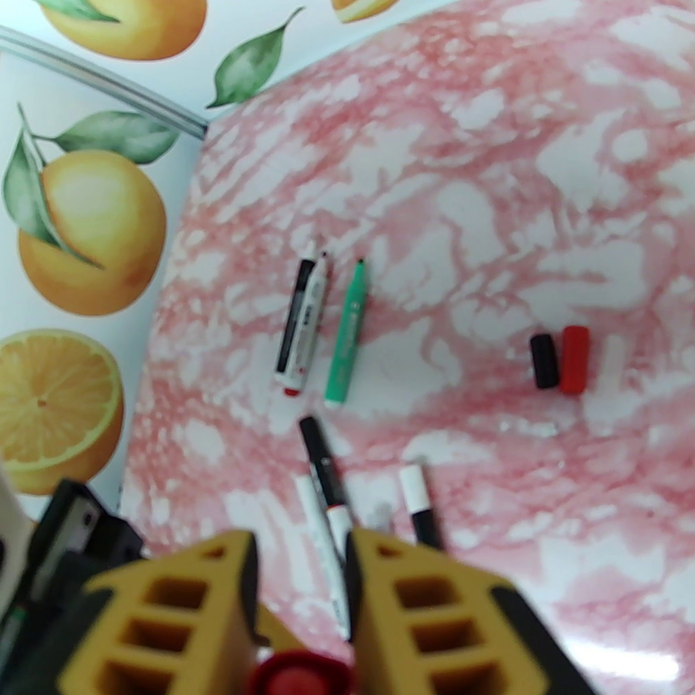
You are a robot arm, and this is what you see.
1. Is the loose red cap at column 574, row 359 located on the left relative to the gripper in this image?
no
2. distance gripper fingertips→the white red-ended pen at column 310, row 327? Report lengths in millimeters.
approx. 303 millimeters
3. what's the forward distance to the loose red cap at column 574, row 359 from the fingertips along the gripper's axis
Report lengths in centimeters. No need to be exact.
approx. 13 centimeters
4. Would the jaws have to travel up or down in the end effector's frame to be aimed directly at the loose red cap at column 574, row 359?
down
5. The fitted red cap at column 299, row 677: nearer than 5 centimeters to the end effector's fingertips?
yes
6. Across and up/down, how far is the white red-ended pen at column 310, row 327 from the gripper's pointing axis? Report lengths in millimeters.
5 millimeters to the right, then 93 millimeters down
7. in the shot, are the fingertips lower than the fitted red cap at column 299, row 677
no
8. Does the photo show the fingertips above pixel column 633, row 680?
yes
